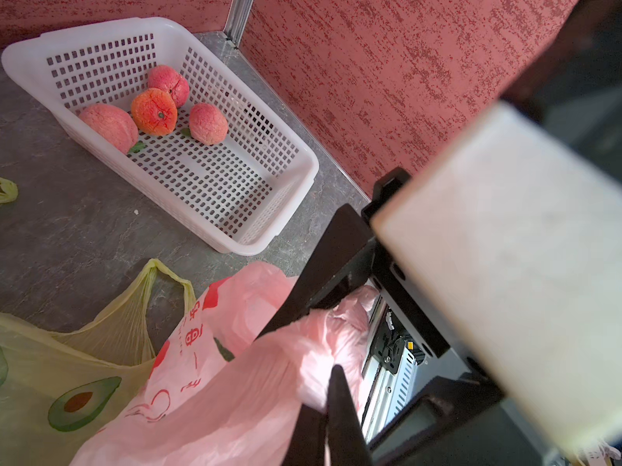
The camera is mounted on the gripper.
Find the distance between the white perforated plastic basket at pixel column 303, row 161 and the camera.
Approx. 511 mm
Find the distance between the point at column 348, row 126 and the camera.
Approx. 723 mm
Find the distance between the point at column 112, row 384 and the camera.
Approx. 301 mm
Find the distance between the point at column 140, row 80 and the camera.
Approx. 460 mm
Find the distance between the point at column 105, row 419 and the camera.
Approx. 288 mm
